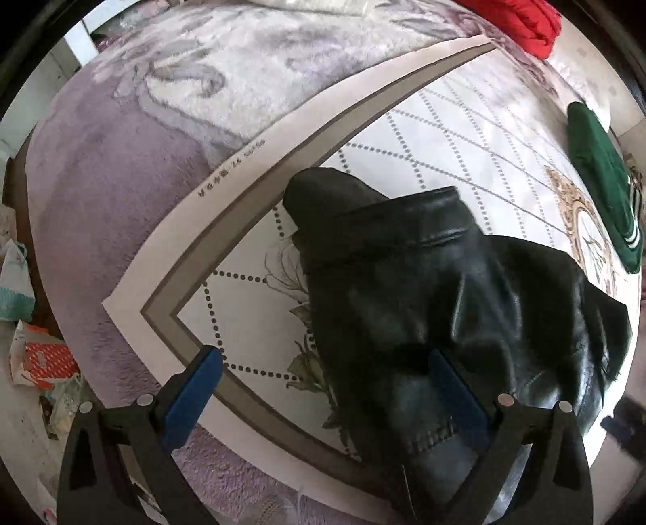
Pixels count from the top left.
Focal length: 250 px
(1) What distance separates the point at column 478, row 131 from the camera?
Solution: About 20.4 cm from the camera.
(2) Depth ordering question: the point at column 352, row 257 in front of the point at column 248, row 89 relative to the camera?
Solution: Yes.
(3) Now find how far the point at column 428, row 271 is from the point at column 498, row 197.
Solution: About 15.5 cm.
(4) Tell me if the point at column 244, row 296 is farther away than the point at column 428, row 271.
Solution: Yes.
